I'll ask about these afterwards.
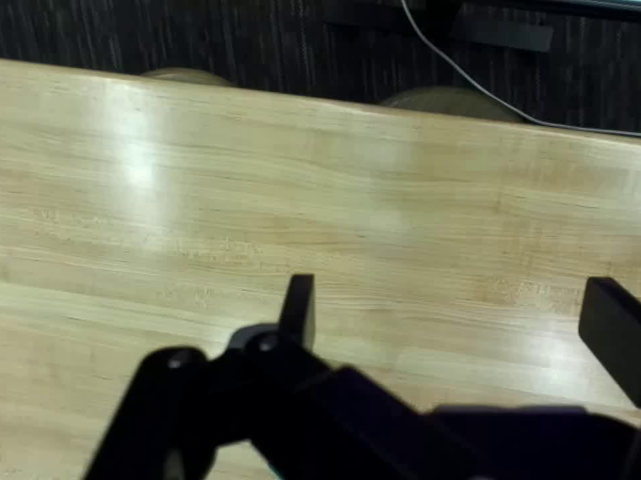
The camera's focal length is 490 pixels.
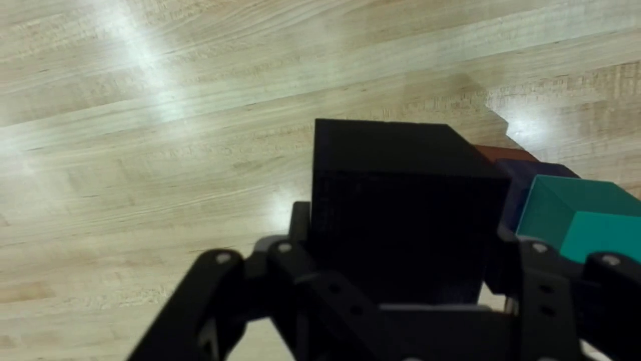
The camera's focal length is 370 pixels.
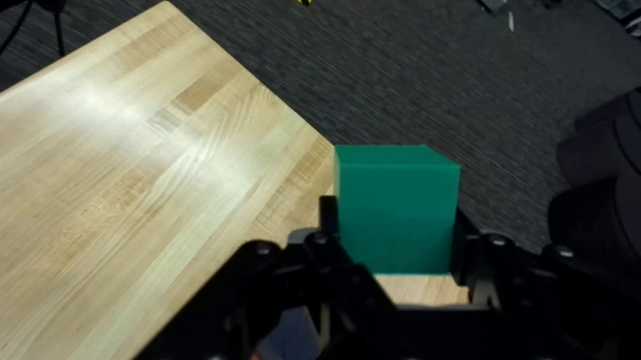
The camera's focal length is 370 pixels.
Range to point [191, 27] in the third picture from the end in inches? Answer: 51.4 inches
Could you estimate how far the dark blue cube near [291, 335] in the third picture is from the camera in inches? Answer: 11.2 inches
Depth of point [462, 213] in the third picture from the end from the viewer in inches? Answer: 16.2 inches
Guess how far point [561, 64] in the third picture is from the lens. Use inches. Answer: 121.7 inches
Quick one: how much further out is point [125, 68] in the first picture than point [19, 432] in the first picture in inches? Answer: 31.9 inches
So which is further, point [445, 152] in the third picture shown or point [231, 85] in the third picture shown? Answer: point [445, 152] in the third picture shown
